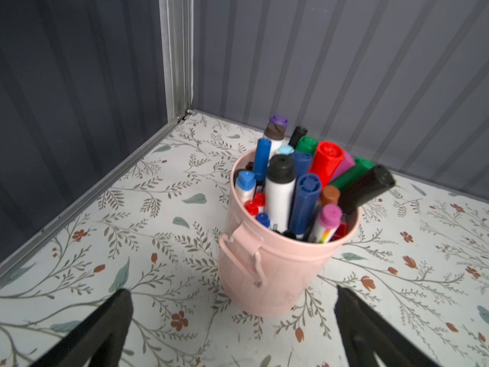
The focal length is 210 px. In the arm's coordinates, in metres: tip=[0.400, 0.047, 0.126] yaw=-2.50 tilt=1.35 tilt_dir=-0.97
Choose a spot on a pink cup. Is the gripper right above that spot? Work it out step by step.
Pink cup: at (270, 266)
Where the gripper would land: (210, 362)
Error right in the picture ≈ 0.030 m
Error up in the picture ≈ 0.031 m
Picture right, in the arm's axes = (cos(yaw), sin(yaw)) = (cos(-2.50), sin(-2.50)) = (-0.801, -0.598)
Picture up, in the arm's axes = (-sin(yaw), cos(yaw)) = (0.598, -0.801)
Move = error right × picture right + error up × picture up = 0.030 × (-0.801, -0.598) + 0.031 × (0.598, -0.801) = (-0.005, -0.043) m
Target = tip + move = (0.400, 0.047) + (-0.005, -0.043) = (0.395, 0.004) m
Length of the move = √((-0.005)² + (-0.043)²) = 0.043 m
Lined up (within 0.02 m)? 0.043 ≥ 0.02, so no
